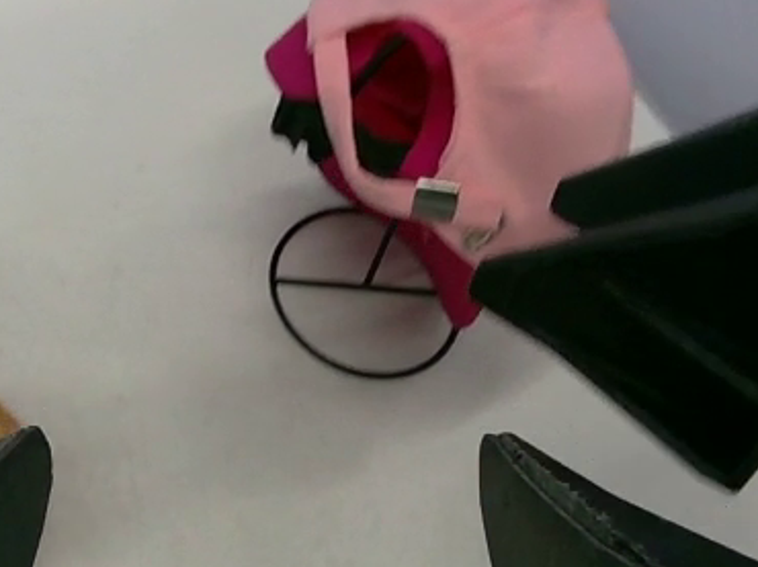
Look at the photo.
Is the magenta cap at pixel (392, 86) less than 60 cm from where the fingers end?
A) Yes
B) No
A
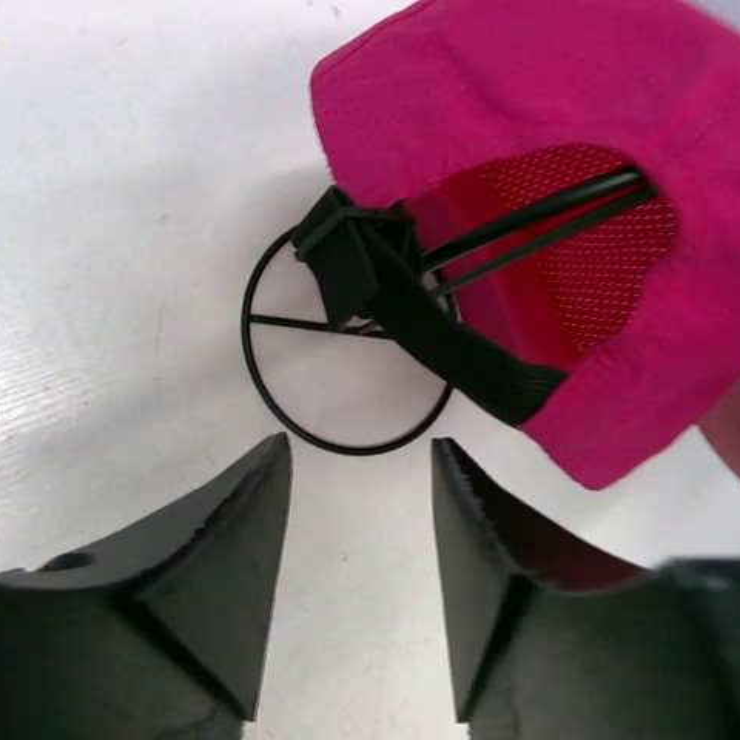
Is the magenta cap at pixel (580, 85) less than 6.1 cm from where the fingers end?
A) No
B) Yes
A
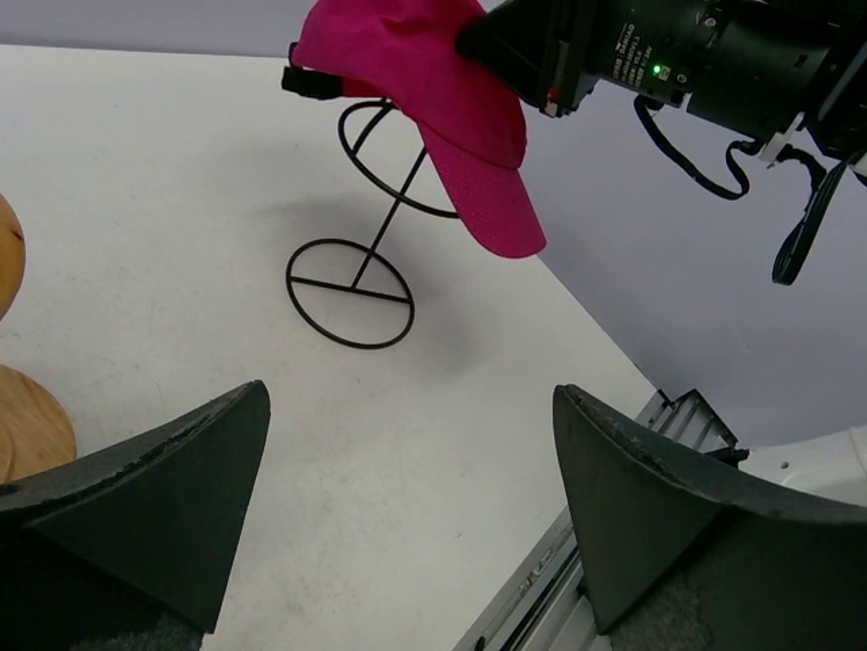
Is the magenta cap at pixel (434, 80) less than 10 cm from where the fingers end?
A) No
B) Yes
A
